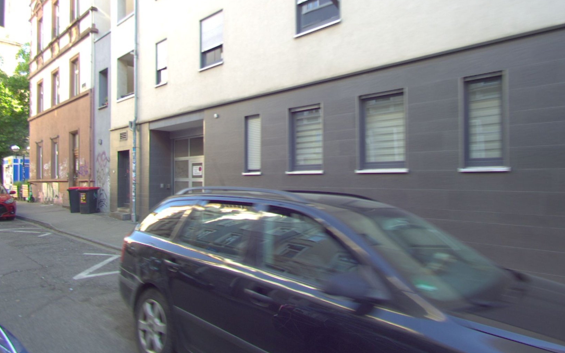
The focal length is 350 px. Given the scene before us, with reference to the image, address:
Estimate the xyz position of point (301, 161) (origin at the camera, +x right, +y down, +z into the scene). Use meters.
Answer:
(0.41, -0.32, 7.67)

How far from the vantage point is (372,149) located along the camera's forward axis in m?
6.49

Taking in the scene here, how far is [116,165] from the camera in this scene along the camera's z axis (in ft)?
43.1

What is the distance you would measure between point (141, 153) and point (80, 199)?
4299 millimetres

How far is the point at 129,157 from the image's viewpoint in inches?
490

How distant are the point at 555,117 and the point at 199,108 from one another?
7.75 metres

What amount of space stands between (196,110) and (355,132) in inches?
201

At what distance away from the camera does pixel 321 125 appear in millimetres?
7299

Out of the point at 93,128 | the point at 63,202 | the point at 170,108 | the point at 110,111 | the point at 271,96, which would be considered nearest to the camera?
the point at 271,96

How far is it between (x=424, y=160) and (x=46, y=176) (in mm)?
20664

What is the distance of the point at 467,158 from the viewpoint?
16.9 feet

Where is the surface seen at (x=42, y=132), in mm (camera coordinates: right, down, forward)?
(-13902, -2468, 19963)

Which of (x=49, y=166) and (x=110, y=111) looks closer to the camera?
(x=110, y=111)

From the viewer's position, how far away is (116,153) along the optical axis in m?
13.1

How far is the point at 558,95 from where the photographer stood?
174 inches

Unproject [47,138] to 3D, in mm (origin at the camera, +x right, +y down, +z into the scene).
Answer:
(-13164, -2101, 19302)

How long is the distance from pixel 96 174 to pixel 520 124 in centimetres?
1504

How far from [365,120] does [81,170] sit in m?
14.1

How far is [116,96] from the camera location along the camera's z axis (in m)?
13.3

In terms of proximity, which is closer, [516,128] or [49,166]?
[516,128]

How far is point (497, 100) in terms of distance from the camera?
16.9 ft

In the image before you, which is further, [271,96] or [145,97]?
[145,97]

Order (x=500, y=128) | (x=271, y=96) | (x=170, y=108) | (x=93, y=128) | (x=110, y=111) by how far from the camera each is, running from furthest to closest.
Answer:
(x=93, y=128) > (x=110, y=111) > (x=170, y=108) > (x=271, y=96) > (x=500, y=128)
